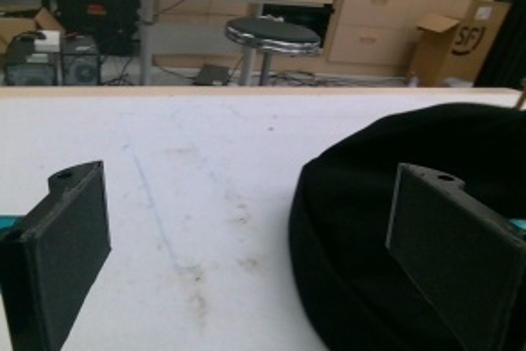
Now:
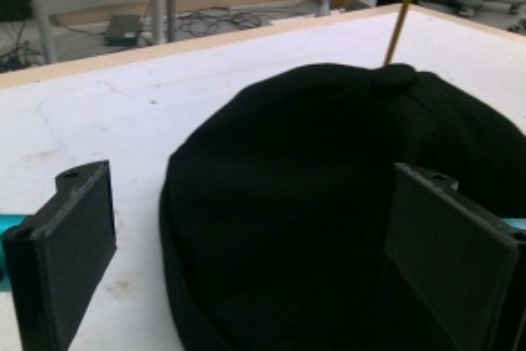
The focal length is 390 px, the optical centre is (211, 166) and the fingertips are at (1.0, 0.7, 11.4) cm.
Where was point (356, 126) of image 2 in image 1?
[505, 151]
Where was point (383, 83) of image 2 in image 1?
out of view
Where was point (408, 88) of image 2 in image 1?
out of view
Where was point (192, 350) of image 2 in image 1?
[320, 323]
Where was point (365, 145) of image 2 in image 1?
[514, 169]
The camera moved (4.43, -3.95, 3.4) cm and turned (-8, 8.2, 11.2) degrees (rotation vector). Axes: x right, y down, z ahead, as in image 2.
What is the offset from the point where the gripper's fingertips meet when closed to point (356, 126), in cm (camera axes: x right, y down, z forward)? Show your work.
In image 1: (505, 151)
Lens distortion: small
Corrected for the turn = (505, 151) rotated by (8, -8.2, -11.2) degrees = (419, 52)
Parallax in y = 52 − 126 = -74 px
Pixels from centre = 52 − 166 = -114 px
Depth = (focal length × move down − pixels from centre × move ahead) / parallax = (390 × (-3.95) − (-114) × 3.4) / (-74) = (-1540.5 − (-387.6)) / (-74) = -1152.9 / (-74) = 15.6 cm
Right of the camera = (x − centre x) × depth / focal length = (356 − 211) × 15.6 / 390 = 5.8 cm
Down from the camera = (y − centre y) × depth / focal length = (126 − 166) × 15.6 / 390 = -1.6 cm
Offset = (right, down, depth) − fingertips = (5.8, -1.6, 15.6) − (1.0, 0.7, 11.4) = (4.8, -2.3, 4.2) cm
Between the fingers? no
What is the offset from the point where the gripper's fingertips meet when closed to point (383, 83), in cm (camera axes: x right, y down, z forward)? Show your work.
In image 1: out of view, so can't triangulate
Estimated depth ≈ 15.0 cm
Right of the camera = (x − centre x) × depth / focal length = (383 − 211) × 15.0 / 390 = 6.6 cm
Down from the camera = (y − centre y) × depth / focal length = (83 − 166) × 15.0 / 390 = -3.2 cm
Offset = (right, down, depth) − fingertips = (6.6, -3.2, 15.0) − (1.0, 0.7, 11.4) = (5.6, -3.9, 3.6) cm
Between the fingers? no
